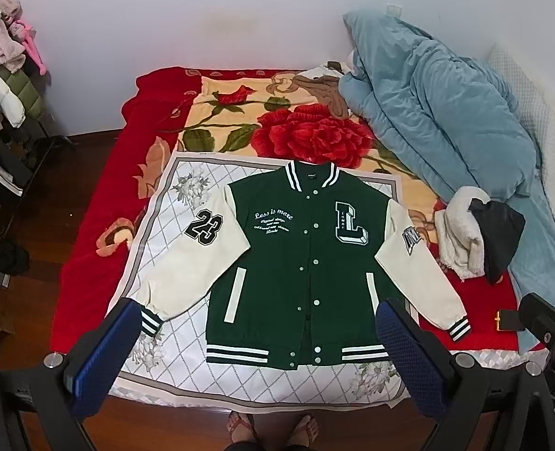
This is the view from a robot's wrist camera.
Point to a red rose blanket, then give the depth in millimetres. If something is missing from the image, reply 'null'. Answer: column 301, row 129, 1023 millimetres
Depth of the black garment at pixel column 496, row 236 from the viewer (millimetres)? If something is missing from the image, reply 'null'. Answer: Around 662 millimetres.
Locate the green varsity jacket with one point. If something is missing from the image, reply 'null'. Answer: column 301, row 254
